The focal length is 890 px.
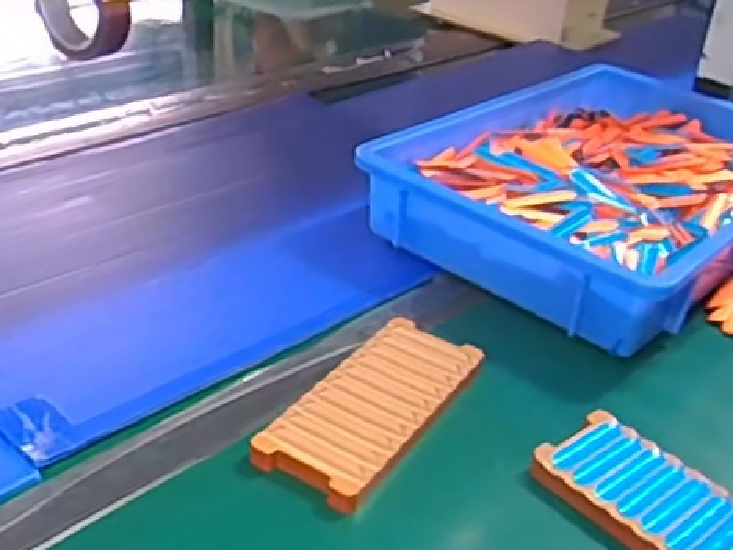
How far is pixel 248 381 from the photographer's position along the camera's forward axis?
1.983 feet

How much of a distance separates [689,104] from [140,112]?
63.2 cm

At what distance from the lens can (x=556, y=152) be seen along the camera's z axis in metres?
0.879

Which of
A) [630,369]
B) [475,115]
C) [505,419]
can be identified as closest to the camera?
[505,419]

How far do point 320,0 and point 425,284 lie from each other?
58.72 inches

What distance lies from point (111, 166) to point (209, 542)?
51.7 cm

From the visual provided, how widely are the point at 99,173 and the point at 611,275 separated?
0.511m

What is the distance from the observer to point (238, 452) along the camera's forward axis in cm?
52.9

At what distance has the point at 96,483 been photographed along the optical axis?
50.6cm

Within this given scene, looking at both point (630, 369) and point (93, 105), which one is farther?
point (93, 105)

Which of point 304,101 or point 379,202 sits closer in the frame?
point 379,202

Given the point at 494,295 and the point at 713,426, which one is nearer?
the point at 713,426

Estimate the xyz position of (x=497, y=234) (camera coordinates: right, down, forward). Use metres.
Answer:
(0.102, -0.031, 0.695)

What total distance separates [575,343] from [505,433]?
5.16 inches

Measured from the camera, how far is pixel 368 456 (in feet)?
1.737

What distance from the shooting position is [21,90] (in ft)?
3.648

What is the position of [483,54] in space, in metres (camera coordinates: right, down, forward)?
(0.187, -0.352, 1.437)

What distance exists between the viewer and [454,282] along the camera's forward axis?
0.745 meters

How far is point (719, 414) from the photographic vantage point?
0.622 metres

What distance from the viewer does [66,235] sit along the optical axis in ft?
2.521

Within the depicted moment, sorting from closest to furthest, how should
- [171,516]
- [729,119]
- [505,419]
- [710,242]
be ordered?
[171,516]
[505,419]
[710,242]
[729,119]

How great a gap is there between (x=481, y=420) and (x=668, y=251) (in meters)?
0.231

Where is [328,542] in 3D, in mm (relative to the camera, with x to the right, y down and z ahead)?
(-21, 149, 493)
